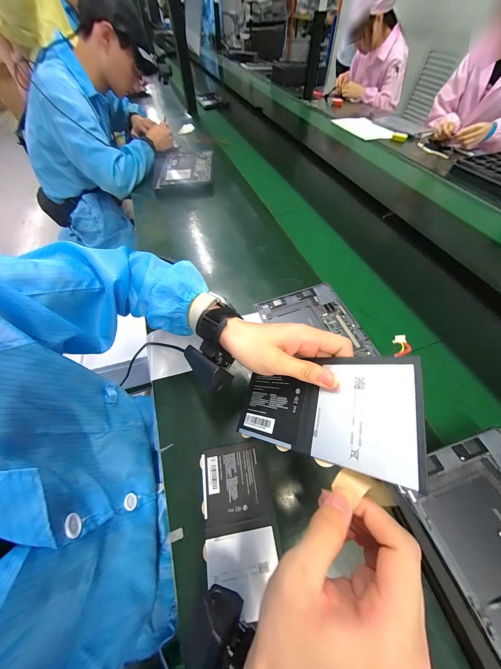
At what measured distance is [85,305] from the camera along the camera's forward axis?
0.889ft

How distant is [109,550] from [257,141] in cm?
158.1

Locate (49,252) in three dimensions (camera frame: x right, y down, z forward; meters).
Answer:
(-0.268, -0.110, 0.284)

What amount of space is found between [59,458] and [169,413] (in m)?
0.140

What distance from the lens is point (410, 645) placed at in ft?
0.343

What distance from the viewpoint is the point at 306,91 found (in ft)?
4.187

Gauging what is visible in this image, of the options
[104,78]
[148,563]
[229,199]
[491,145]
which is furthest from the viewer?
[491,145]

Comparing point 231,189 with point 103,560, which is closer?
point 103,560

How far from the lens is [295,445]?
0.191 metres

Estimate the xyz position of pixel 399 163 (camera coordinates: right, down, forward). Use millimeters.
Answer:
(618, -710, 884)

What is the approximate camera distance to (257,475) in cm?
29.4

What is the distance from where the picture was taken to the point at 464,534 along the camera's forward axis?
0.235 metres

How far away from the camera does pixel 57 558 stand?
0.583ft

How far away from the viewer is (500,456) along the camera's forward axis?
26.9 centimetres

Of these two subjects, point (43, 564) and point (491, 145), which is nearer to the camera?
point (43, 564)

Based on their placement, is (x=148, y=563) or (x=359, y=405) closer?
(x=359, y=405)

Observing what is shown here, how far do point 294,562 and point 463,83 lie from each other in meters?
1.848

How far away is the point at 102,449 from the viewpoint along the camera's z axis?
0.272m

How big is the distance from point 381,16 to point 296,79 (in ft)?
1.769

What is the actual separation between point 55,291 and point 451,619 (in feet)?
1.776

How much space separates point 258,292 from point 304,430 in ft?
1.091

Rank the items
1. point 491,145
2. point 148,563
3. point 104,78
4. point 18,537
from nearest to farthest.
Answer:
point 18,537 < point 148,563 < point 104,78 < point 491,145

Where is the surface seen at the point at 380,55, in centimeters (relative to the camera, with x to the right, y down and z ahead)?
(80.9, -172.8, 132.2)
